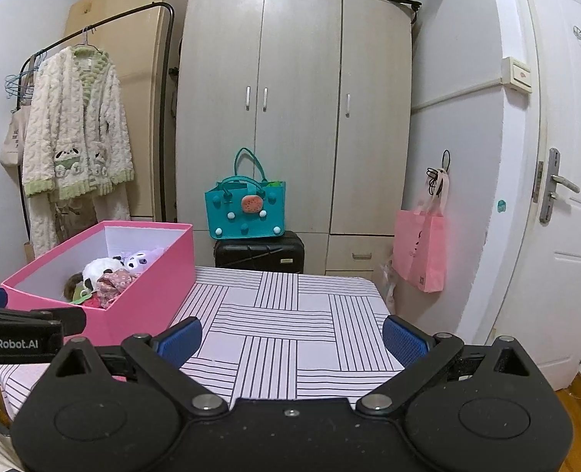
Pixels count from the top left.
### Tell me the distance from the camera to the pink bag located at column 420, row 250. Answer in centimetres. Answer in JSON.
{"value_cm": 96.3}

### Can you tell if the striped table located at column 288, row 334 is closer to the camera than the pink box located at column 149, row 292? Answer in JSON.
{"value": false}

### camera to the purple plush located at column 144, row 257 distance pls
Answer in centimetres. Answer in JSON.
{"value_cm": 46.6}

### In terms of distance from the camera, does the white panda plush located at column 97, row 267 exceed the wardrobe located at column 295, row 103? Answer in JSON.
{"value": false}

